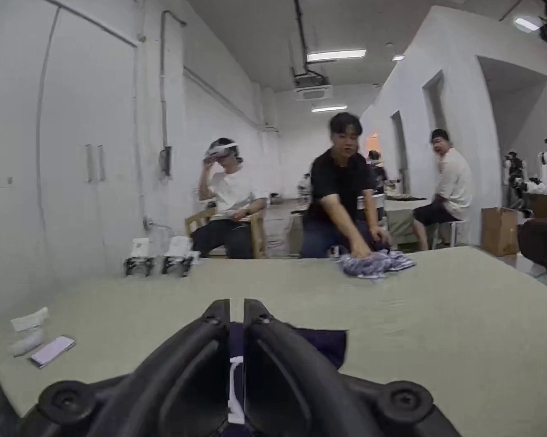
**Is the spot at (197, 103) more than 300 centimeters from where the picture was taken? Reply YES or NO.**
YES

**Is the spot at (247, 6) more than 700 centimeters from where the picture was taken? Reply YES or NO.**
NO

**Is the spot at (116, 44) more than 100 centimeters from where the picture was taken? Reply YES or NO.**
YES

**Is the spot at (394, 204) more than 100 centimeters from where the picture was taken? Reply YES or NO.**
YES

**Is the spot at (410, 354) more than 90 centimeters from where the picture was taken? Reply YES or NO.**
NO

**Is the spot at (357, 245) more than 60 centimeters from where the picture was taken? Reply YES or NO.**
YES

